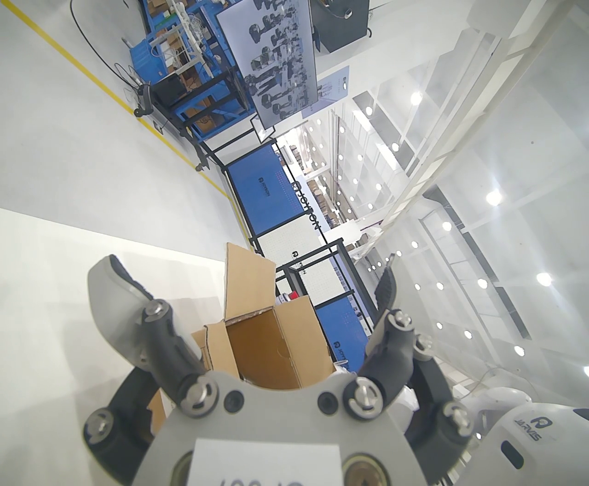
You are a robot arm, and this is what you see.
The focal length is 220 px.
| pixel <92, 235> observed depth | 343 mm |
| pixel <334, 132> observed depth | 6138 mm |
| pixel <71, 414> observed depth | 216 mm |
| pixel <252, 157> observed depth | 4219 mm |
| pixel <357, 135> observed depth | 5948 mm |
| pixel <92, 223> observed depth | 1087 mm |
